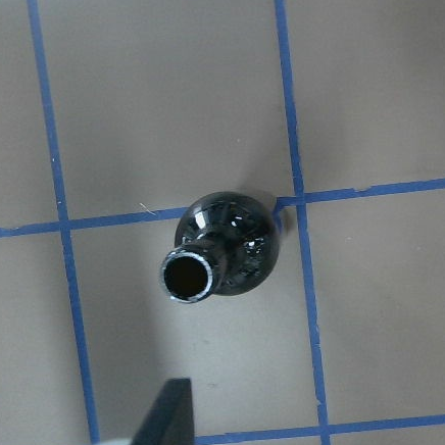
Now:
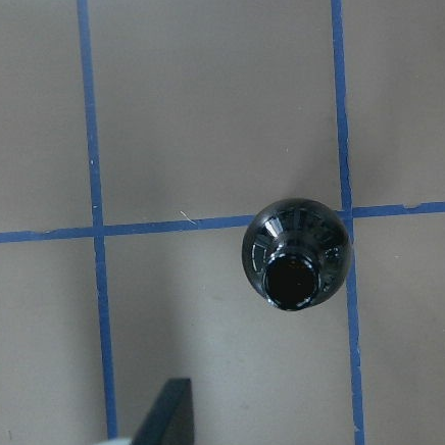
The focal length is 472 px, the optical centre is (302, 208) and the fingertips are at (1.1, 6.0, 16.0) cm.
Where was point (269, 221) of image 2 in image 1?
[200, 213]
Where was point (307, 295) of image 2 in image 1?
[203, 288]
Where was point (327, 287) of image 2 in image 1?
[255, 274]
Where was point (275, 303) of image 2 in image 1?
[173, 295]
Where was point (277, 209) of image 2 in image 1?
[208, 202]
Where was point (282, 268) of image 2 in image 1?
[181, 263]
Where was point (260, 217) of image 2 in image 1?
[192, 209]
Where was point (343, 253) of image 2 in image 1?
[269, 242]
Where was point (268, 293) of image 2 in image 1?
[167, 287]
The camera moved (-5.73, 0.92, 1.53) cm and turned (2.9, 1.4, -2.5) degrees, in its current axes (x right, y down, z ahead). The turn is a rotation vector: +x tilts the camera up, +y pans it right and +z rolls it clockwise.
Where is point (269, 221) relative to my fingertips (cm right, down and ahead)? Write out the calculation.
Same point in image 1: (200, 213)
Lens distortion: small
Without the rotation = (200, 213) rotated by (-2.9, -1.4, 2.5) degrees = (187, 232)
Parallax in x = 187 - 269 = -82 px
Pixels from centre = 187 - 302 = -115 px
Depth = (focal length * move right - pixels from centre * move ahead) / parallax = (472 * (-5.73) - (-115) * 1.53) / (-82) = (-2704.56 - (-175.95)) / (-82) = -2528.61 / (-82) = 30.8 cm
Right of the camera = (x - centre x) * depth / focal length = (269 - 302) * 30.8 / 472 = -2.2 cm
Down from the camera = (y - centre y) * depth / focal length = (221 - 208) * 30.8 / 472 = 0.8 cm
From the fingertips = (right, down, depth) - fingertips = (-2.2, 0.8, 30.8) - (1.1, 6.0, 16.0) = (-3.3, -5.2, 14.8) cm
Between the fingers? no
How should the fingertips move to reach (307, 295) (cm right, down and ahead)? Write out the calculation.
Same point in image 1: (203, 288)
Lens distortion: small
Without the rotation = (203, 288) rotated by (-2.9, -1.4, 2.5) degrees = (186, 309)
Parallax in x = 186 - 307 = -121 px
Pixels from centre = 186 - 302 = -116 px
Depth = (focal length * move right - pixels from centre * move ahead) / parallax = (472 * (-5.73) - (-116) * 1.53) / (-121) = (-2704.56 - (-177.48)) / (-121) = -2527.08 / (-121) = 20.9 cm
Right of the camera = (x - centre x) * depth / focal length = (307 - 302) * 20.9 / 472 = 0.2 cm
Down from the camera = (y - centre y) * depth / focal length = (295 - 208) * 20.9 / 472 = 3.9 cm
From the fingertips = (right, down, depth) - fingertips = (0.2, 3.9, 20.9) - (1.1, 6.0, 16.0) = (-0.9, -2.1, 4.9) cm
Between the fingers? no
